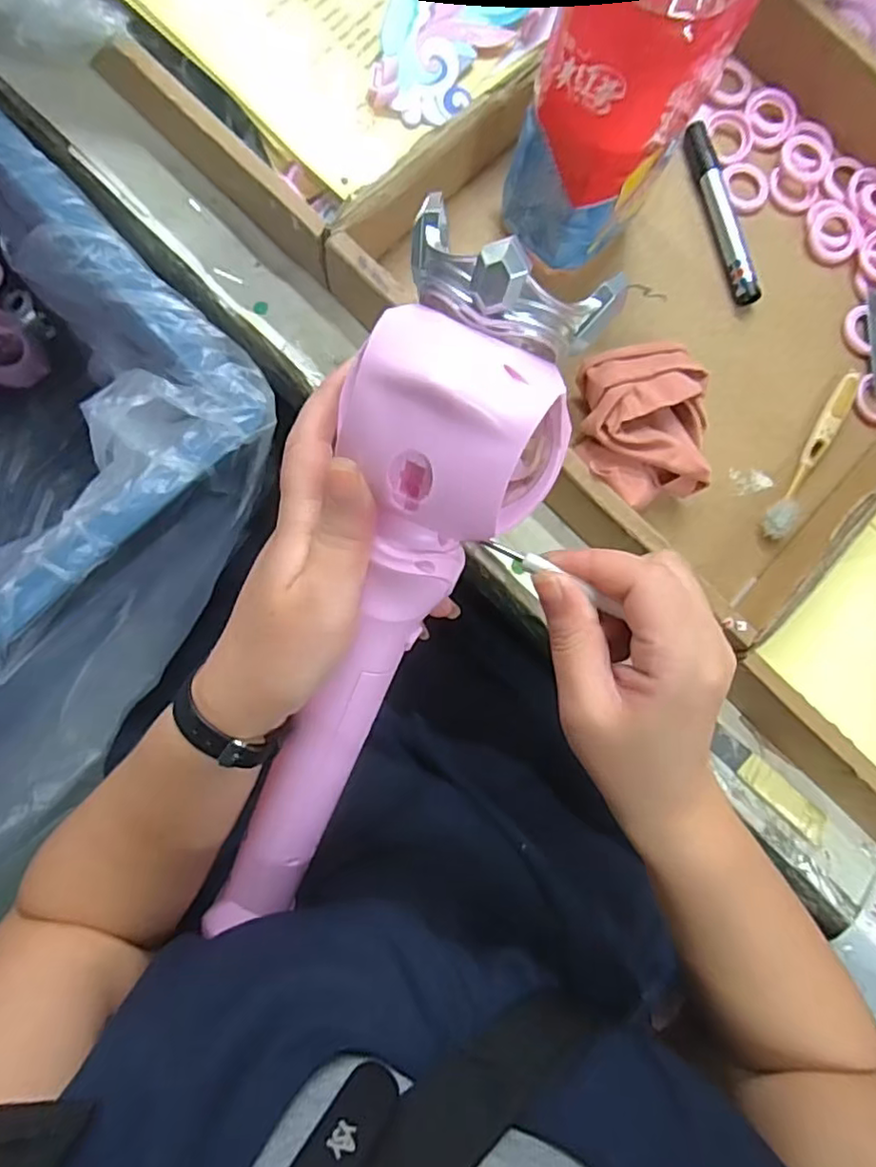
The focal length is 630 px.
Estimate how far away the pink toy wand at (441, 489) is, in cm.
26.8
